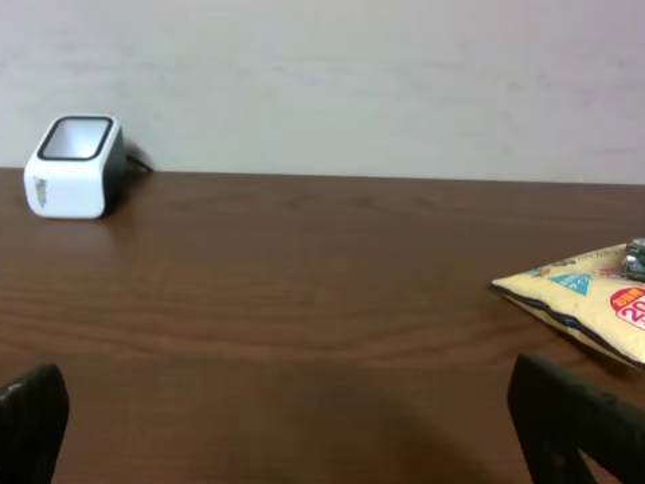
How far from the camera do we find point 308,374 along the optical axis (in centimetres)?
30.9

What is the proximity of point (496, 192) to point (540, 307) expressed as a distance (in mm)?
258

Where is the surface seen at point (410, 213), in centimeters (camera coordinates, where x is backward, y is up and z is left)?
(-53.0, 3.4, -10.3)

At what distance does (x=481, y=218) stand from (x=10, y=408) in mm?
518

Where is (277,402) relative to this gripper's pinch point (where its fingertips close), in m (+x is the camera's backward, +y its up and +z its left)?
(-0.192, -0.072, 0.020)

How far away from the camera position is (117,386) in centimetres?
28.5

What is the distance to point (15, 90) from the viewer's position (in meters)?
0.52

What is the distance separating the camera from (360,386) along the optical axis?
1.001 feet

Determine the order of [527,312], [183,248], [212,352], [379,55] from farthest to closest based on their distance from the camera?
1. [379,55]
2. [183,248]
3. [527,312]
4. [212,352]

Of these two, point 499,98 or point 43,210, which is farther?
point 499,98

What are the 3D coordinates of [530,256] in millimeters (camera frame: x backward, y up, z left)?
(-464, -14, -209)

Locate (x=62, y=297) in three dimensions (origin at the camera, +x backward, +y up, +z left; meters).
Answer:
(-0.355, -0.048, 0.225)

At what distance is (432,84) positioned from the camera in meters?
0.56

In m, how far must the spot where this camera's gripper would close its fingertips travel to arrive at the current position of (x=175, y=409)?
0.21

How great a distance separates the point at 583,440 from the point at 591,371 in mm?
302

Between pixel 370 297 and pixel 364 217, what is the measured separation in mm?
147

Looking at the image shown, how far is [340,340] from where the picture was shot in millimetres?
340

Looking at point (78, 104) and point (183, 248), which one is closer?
point (183, 248)

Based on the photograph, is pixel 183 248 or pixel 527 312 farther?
pixel 183 248

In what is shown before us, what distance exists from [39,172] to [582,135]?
66.3cm

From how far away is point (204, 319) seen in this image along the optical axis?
348 millimetres

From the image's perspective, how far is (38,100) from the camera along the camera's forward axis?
528mm

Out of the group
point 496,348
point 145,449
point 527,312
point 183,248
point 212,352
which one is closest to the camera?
point 145,449

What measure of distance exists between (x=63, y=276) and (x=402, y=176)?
440 millimetres

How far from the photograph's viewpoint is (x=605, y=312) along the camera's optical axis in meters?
0.33

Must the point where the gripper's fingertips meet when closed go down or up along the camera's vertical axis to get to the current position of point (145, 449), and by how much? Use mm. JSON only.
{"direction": "down", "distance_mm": 89}

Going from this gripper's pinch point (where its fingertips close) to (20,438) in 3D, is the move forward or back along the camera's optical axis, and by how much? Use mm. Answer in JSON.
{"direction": "back", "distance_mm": 23}
